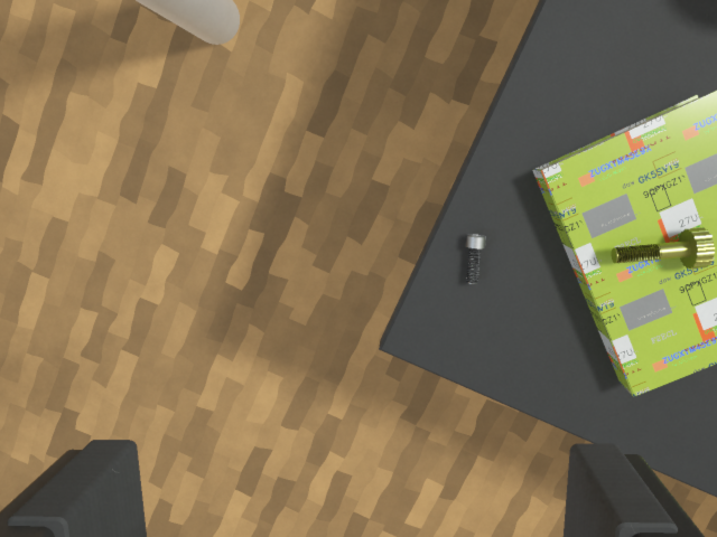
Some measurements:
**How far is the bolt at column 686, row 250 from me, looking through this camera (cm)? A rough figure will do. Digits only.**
37

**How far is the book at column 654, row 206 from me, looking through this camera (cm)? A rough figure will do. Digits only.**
39

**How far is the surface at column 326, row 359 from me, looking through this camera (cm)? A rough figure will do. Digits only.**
113

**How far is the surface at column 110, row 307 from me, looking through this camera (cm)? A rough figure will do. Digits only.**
115

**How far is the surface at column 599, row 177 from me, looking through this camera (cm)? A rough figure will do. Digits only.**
39

